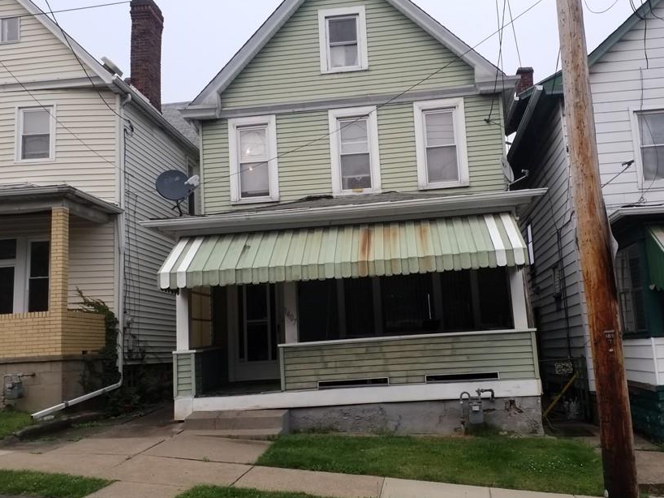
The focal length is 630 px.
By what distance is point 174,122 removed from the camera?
19735 millimetres

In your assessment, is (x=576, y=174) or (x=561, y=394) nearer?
(x=576, y=174)

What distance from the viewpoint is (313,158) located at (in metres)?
12.4

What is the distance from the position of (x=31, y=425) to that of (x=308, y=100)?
24.7 feet

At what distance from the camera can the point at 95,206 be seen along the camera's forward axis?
1287cm

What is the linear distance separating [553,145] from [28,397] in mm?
10996

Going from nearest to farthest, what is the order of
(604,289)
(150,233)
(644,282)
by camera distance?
(604,289), (644,282), (150,233)

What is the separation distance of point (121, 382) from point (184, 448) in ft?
14.7

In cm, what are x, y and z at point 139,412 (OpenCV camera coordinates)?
(-378, 322, 1263)

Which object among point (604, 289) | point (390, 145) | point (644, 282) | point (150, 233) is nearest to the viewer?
point (604, 289)

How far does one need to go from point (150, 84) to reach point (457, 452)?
1232cm

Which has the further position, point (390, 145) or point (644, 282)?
point (390, 145)

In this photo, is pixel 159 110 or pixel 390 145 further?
pixel 159 110

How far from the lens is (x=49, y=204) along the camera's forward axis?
468 inches

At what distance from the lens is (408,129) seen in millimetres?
12245

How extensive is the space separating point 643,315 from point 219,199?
7.97 meters

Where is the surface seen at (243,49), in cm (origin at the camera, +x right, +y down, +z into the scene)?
(-175, -399, 1274)

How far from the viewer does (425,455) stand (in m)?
8.42

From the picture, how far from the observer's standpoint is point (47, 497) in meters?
6.60

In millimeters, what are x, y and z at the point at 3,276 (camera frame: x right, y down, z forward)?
(-6853, 587, 13605)

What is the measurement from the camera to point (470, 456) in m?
8.35

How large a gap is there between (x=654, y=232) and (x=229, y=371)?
8.59 metres

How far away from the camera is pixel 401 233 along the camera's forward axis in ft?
35.3
